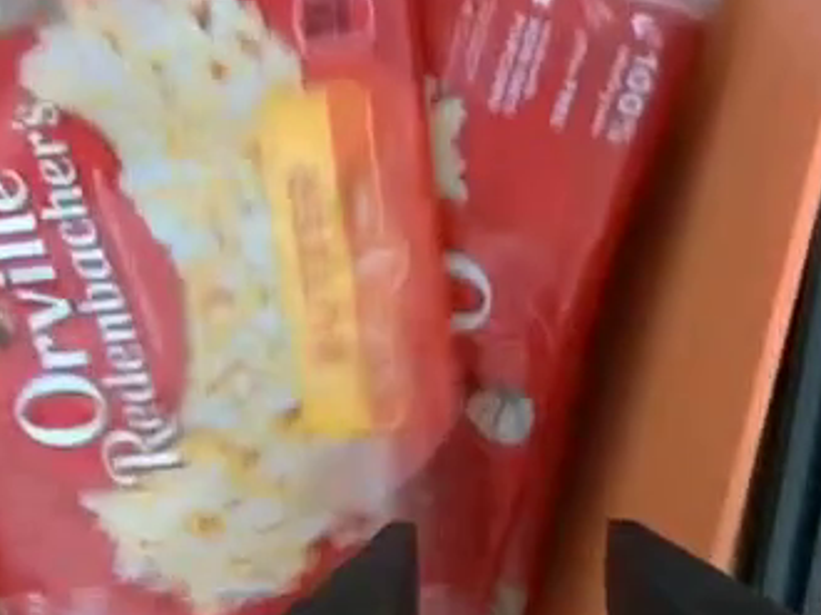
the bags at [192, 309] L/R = left
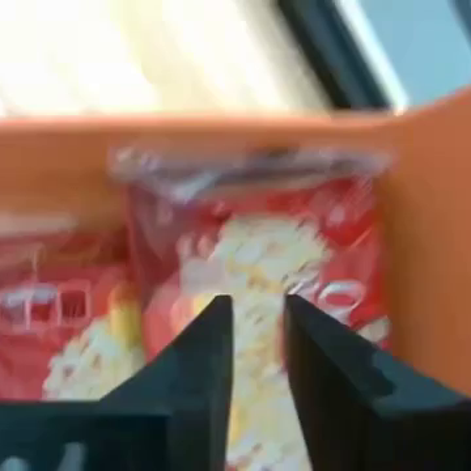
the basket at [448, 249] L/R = right
